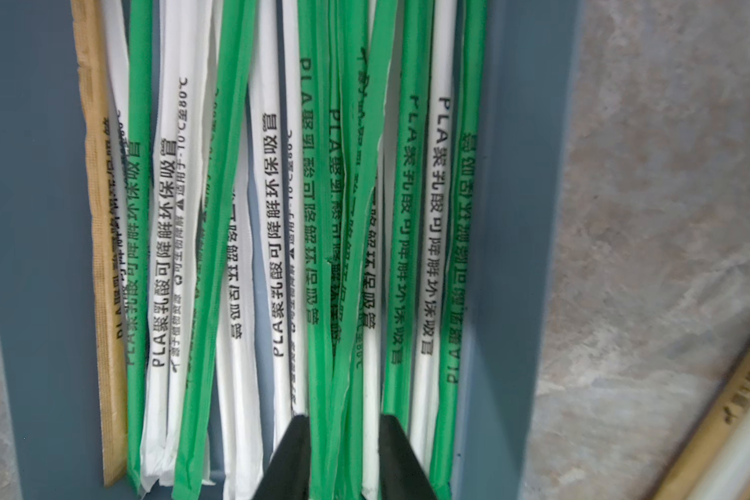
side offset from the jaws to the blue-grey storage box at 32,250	left 129 millimeters
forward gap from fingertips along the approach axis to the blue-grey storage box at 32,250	54 millimeters
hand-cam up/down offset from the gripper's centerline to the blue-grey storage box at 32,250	up 25 millimeters
